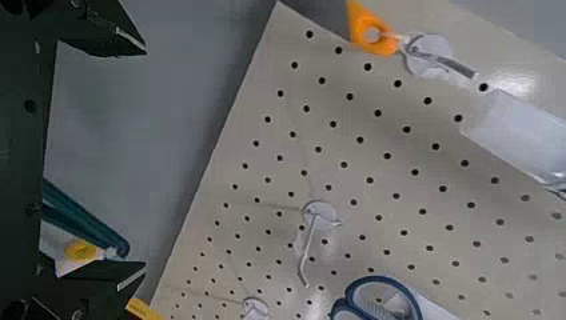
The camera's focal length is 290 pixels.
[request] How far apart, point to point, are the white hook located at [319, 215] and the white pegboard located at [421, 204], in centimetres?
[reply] 9.8 cm
